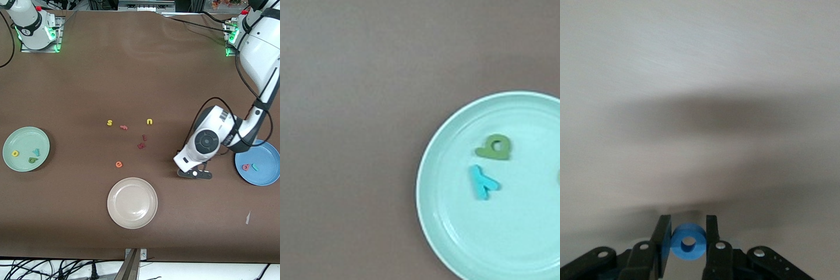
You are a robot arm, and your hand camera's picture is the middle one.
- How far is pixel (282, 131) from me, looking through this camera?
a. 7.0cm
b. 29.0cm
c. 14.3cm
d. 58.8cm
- d
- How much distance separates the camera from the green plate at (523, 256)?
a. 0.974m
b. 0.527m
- b
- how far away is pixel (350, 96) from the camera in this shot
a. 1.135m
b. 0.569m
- b
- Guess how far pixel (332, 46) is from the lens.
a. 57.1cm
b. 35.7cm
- a
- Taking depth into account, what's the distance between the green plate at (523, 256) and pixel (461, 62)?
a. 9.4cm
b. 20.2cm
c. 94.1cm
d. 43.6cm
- b
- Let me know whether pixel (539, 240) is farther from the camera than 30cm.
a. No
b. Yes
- b
